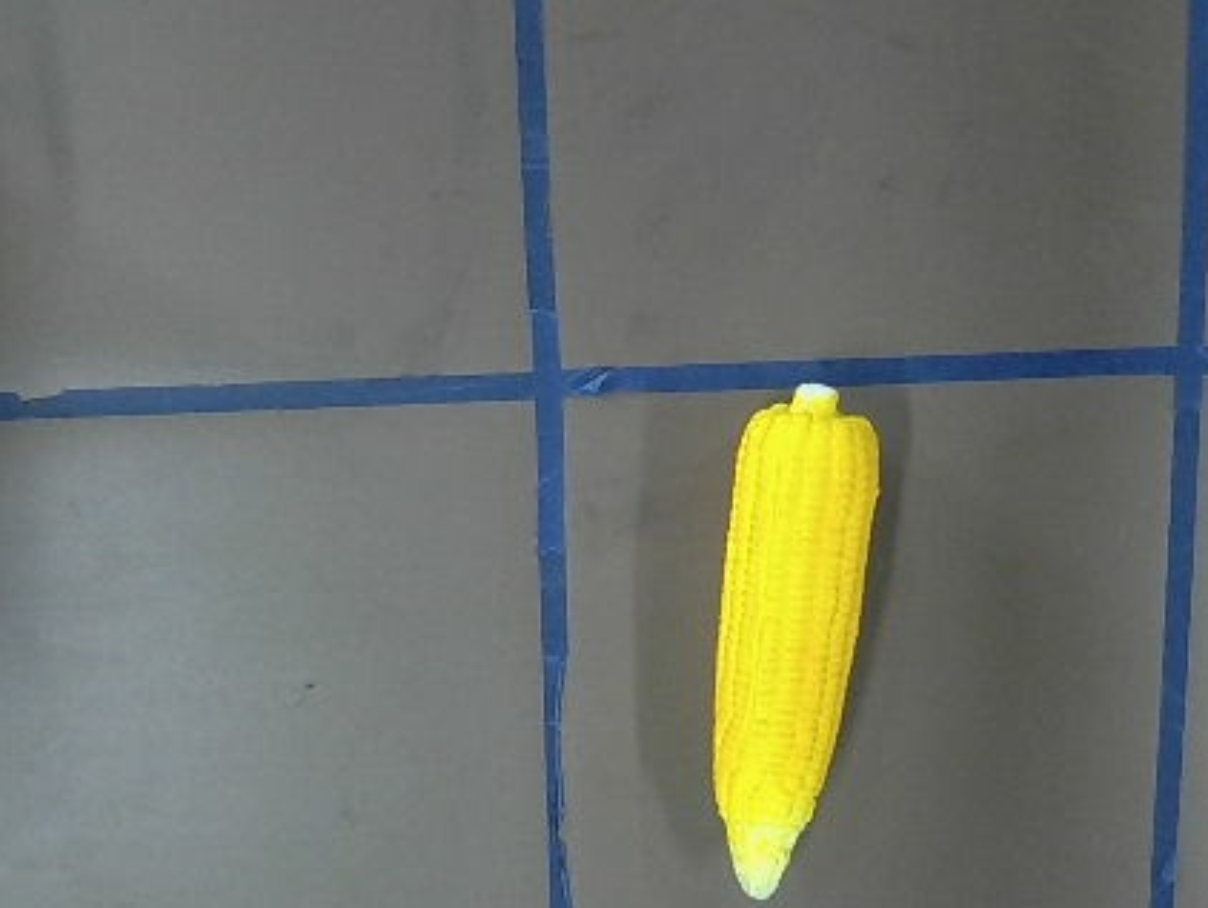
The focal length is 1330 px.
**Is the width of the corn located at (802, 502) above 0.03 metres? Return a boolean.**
True

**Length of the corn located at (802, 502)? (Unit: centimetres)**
~19.1 centimetres

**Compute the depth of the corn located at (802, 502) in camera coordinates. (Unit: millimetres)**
~451 millimetres

